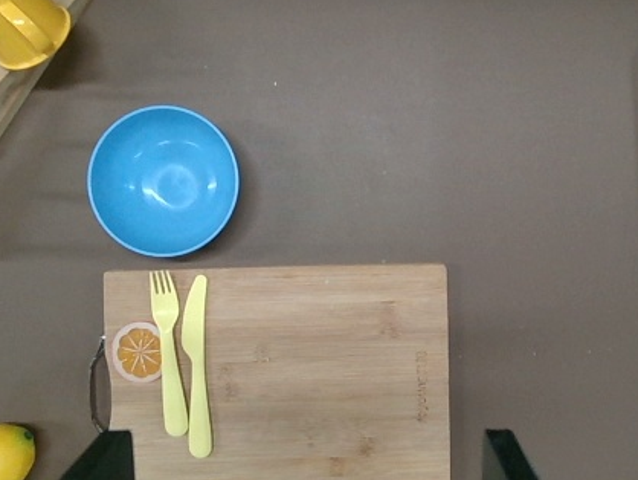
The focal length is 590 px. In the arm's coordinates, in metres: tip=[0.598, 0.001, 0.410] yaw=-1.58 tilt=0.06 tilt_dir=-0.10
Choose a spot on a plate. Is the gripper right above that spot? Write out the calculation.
Plate: pixel (164, 178)
Where the gripper would land: (335, 271)
Offset right in the image ~ -0.163 m
Offset up in the image ~ 0.092 m
Image right, in the arm's axes = (cos(yaw), sin(yaw)) = (cos(-1.58), sin(-1.58)) = (-0.009, -1.000)
Image up, in the arm's axes = (-sin(yaw), cos(yaw)) = (1.000, -0.009)
Move = offset right * image right + offset up * image up = -0.163 * (-0.009, -1.000) + 0.092 * (1.000, -0.009) = (0.093, 0.162) m
New position = tip + move = (0.598, 0.001) + (0.093, 0.162) = (0.691, 0.163) m
Length of the move = sqrt(0.093**2 + 0.162**2) = 0.187 m
Lined up (within 0.02 m)? 0.187 >= 0.02, so no
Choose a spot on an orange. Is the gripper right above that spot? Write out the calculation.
Orange: pixel (136, 356)
Where the gripper would land: (335, 271)
Offset right in the image ~ -0.190 m
Offset up in the image ~ -0.079 m
Image right, in the arm's axes = (cos(yaw), sin(yaw)) = (cos(-1.58), sin(-1.58)) = (-0.009, -1.000)
Image up, in the arm's axes = (-sin(yaw), cos(yaw)) = (1.000, -0.009)
Move = offset right * image right + offset up * image up = -0.190 * (-0.009, -1.000) + (-0.079) * (1.000, -0.009) = (-0.077, 0.191) m
New position = tip + move = (0.598, 0.001) + (-0.077, 0.191) = (0.521, 0.192) m
Length of the move = sqrt((-0.077)**2 + 0.191**2) = 0.206 m
Lined up (within 0.02 m)? 0.206 >= 0.02, so no
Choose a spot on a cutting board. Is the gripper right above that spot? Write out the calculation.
Cutting board: pixel (327, 356)
Where the gripper would land: (335, 271)
Offset right in the image ~ -0.008 m
Offset up in the image ~ -0.082 m
Image right, in the arm's axes = (cos(yaw), sin(yaw)) = (cos(-1.58), sin(-1.58)) = (-0.009, -1.000)
Image up, in the arm's axes = (-sin(yaw), cos(yaw)) = (1.000, -0.009)
Move = offset right * image right + offset up * image up = -0.008 * (-0.009, -1.000) + (-0.082) * (1.000, -0.009) = (-0.082, 0.009) m
New position = tip + move = (0.598, 0.001) + (-0.082, 0.009) = (0.516, 0.010) m
Length of the move = sqrt((-0.082)**2 + 0.009**2) = 0.082 m
Lined up (within 0.02 m)? 0.082 >= 0.02, so no
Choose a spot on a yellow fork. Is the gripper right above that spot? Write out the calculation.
Yellow fork: pixel (161, 282)
Where the gripper would land: (335, 271)
Offset right in the image ~ -0.166 m
Offset up in the image ~ -0.008 m
Image right, in the arm's axes = (cos(yaw), sin(yaw)) = (cos(-1.58), sin(-1.58)) = (-0.009, -1.000)
Image up, in the arm's axes = (-sin(yaw), cos(yaw)) = (1.000, -0.009)
Move = offset right * image right + offset up * image up = -0.166 * (-0.009, -1.000) + (-0.008) * (1.000, -0.009) = (-0.007, 0.166) m
New position = tip + move = (0.598, 0.001) + (-0.007, 0.166) = (0.591, 0.167) m
Length of the move = sqrt((-0.007)**2 + 0.166**2) = 0.166 m
Lined up (within 0.02 m)? 0.166 >= 0.02, so no
